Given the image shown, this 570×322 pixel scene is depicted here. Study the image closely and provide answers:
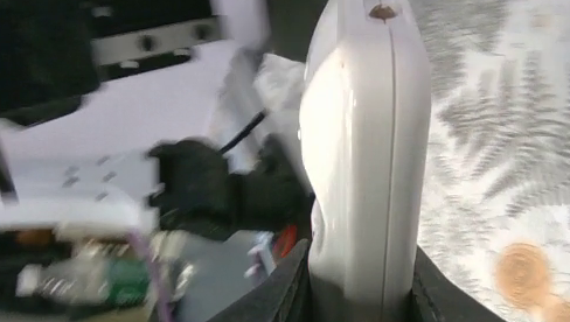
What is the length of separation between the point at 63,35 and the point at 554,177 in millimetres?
252

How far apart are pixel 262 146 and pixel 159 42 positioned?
1.419 feet

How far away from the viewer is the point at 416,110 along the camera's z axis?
80 millimetres

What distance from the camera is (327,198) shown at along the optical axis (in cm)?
9.4

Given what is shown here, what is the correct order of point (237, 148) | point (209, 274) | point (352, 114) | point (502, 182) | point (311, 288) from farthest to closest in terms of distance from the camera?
point (209, 274) > point (237, 148) > point (502, 182) > point (311, 288) > point (352, 114)

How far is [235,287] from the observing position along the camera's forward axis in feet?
2.189

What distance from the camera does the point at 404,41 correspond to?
81 mm

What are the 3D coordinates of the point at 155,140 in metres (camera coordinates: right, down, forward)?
(-0.196, -0.030, 0.826)

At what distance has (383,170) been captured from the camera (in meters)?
0.084

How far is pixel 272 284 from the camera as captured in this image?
106 millimetres

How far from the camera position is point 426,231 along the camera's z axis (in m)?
0.366

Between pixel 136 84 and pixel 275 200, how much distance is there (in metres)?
0.344

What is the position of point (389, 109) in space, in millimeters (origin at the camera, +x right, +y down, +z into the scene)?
(17, -8, 79)

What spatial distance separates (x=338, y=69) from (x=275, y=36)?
0.351 ft

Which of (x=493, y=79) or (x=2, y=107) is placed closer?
(x=2, y=107)

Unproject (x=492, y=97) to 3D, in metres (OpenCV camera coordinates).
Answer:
(0.139, -0.043, 0.326)

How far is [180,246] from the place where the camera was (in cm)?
88.3

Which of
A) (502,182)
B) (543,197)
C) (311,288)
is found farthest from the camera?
(502,182)

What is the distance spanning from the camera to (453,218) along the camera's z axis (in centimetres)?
34.2

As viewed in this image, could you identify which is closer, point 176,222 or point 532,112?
point 532,112

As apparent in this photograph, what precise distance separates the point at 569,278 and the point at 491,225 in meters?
0.063

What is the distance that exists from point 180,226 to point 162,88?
35.7cm

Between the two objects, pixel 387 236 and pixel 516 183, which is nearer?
pixel 387 236
